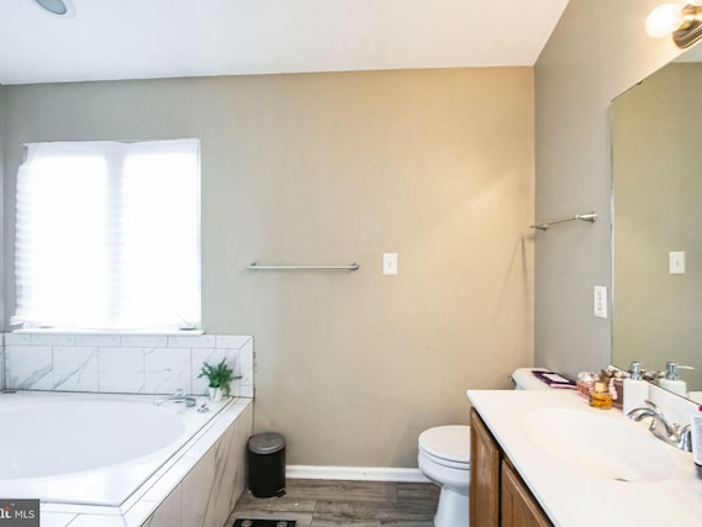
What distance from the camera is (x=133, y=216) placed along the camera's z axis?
2.11m

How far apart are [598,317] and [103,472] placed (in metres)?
2.10

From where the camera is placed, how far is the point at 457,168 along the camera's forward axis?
6.61 feet

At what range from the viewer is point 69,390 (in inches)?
85.3

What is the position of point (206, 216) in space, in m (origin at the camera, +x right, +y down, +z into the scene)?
(-0.92, -0.30, 2.11)

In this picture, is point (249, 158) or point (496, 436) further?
point (249, 158)

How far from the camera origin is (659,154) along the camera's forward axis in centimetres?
109

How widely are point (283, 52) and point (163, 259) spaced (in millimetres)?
1450

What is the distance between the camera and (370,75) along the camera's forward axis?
2046mm

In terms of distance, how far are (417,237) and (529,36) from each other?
4.01ft

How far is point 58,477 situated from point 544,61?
3.00 meters

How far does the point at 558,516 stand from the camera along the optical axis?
0.69m

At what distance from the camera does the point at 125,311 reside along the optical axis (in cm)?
212

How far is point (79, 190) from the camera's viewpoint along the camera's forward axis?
214cm

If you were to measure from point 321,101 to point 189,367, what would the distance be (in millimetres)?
1867

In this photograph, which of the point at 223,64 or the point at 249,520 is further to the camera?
the point at 223,64

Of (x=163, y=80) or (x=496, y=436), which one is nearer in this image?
(x=496, y=436)

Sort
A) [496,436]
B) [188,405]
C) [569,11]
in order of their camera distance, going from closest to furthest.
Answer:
[496,436] → [569,11] → [188,405]

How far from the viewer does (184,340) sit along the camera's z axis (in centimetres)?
211

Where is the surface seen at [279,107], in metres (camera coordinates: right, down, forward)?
(-0.45, -0.98, 2.09)

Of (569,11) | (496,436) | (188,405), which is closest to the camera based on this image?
(496,436)

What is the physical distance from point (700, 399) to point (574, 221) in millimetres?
838

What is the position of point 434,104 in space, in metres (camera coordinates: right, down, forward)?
(0.51, -0.97, 2.03)
